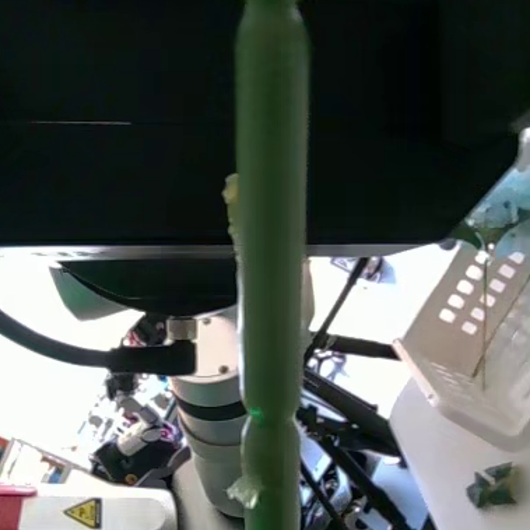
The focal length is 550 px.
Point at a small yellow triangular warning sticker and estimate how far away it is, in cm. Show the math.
Position in the image: (91, 511)
Edges: (66, 513), (101, 513)
Span in pixels = 101 − 66 = 35 px
Real span ≈ 2.4 cm
Distance from the camera = focal length × real span ÷ span in pixels = 550 × 2.4 ÷ 35 = 37.7 cm
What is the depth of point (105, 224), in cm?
8.7
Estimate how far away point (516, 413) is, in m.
0.667
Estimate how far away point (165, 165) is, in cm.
8.7
